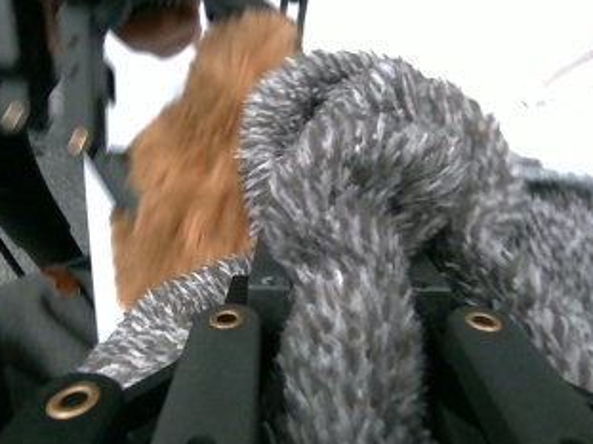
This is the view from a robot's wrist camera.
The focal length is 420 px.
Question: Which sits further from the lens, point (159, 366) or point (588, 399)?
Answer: point (159, 366)

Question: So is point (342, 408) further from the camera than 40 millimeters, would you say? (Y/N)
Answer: Y

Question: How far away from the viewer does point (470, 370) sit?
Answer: 61 millimeters

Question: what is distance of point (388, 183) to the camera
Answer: 81 millimeters

